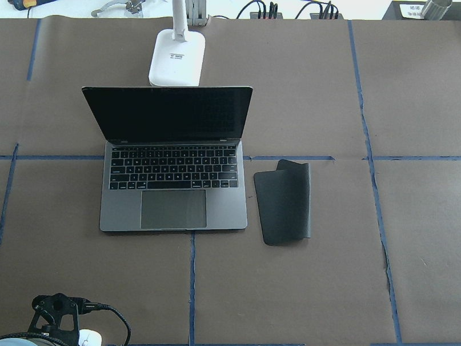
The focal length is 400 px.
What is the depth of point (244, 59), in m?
0.99
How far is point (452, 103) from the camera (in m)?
0.95
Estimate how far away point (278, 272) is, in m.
0.81
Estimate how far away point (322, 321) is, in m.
0.77
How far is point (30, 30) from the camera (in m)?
1.02
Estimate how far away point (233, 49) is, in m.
1.01
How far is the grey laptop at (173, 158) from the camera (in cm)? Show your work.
Opposite edges: (103, 158), (243, 158)
Real span ≈ 31.0 cm
Apparent span = 243 − 103 = 140 px
Distance = focal length × real span ÷ apparent span = 400 × 31.0 ÷ 140 = 88.6 cm
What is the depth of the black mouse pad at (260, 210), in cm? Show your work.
Opposite edges: (253, 174), (267, 245)
Real span ≈ 16.3 cm
Apparent span = √((267 − 253)² + (245 − 174)²) = 72 px
Distance = focal length × real span ÷ apparent span = 400 × 16.3 ÷ 72 = 90.6 cm
